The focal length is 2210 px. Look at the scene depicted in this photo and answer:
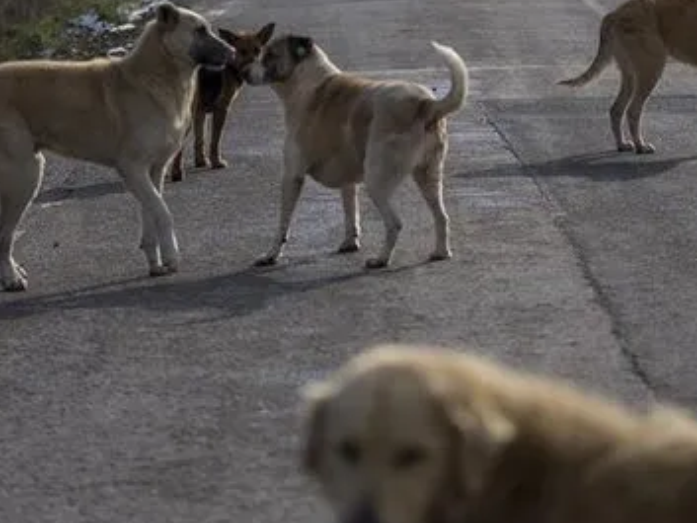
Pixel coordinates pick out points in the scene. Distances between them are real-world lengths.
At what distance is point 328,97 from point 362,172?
21.3 inches

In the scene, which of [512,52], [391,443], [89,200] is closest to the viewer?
[391,443]

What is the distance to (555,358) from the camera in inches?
364

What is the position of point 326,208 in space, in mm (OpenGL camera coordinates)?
(-134, 330, -13742)

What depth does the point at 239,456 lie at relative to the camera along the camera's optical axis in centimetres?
781

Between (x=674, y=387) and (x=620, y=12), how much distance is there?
864cm

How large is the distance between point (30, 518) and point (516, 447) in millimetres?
3039

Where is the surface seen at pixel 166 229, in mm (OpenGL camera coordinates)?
(-942, 164, -11563)

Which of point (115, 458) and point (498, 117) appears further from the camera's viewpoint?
point (498, 117)

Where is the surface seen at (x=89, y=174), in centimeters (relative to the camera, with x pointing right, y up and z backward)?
(-178, 60, -1540)

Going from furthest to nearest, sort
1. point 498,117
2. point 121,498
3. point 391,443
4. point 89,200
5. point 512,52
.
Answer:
point 512,52 → point 498,117 → point 89,200 → point 121,498 → point 391,443

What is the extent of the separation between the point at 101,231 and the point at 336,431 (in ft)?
28.5

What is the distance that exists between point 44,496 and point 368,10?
22048mm

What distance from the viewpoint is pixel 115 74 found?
474 inches

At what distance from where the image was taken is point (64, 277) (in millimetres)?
11528

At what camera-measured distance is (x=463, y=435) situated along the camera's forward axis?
14.2 ft

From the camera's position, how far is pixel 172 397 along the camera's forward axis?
8.74 metres

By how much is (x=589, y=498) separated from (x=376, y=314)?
19.7ft

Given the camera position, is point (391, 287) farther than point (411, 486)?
Yes

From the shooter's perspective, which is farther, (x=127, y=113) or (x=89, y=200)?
(x=89, y=200)

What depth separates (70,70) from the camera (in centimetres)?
1192

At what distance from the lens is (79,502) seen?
7.27m

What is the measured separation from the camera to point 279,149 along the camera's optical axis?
16.4 metres
